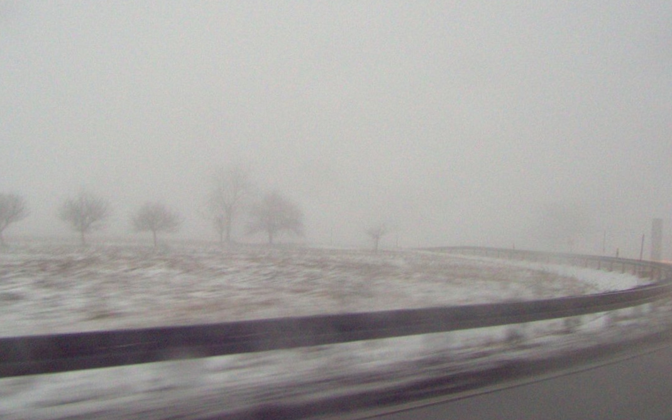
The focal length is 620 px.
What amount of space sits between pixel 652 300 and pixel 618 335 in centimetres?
458

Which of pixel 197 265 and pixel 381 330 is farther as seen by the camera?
pixel 197 265

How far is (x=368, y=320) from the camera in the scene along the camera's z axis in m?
7.05

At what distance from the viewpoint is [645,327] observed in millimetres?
12036

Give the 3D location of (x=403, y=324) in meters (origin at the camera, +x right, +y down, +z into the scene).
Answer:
(0.78, 1.30, 7.45)

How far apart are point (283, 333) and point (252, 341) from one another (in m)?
0.42

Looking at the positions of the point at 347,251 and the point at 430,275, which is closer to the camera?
the point at 347,251

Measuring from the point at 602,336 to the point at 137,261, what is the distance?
829 inches

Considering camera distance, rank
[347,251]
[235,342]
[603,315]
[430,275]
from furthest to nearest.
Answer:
1. [430,275]
2. [603,315]
3. [347,251]
4. [235,342]

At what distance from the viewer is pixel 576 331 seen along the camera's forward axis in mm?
10766

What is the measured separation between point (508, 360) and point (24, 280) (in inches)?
584

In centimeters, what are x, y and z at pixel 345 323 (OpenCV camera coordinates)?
(8, 120, 681)

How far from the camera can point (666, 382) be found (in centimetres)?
734

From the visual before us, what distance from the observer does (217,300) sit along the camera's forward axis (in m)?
13.1

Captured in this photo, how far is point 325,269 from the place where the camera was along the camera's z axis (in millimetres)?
27300

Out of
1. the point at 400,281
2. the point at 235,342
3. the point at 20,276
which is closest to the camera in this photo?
the point at 235,342

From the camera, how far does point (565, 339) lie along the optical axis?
9976mm

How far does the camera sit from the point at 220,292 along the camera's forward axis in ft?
50.5

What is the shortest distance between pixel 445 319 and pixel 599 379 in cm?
180

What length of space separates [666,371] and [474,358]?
2.30 meters

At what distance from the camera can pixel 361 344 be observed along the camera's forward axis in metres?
10.8

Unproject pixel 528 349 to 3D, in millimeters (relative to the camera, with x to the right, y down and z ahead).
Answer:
(2563, 1827, 8724)

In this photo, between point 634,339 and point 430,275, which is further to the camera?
point 430,275
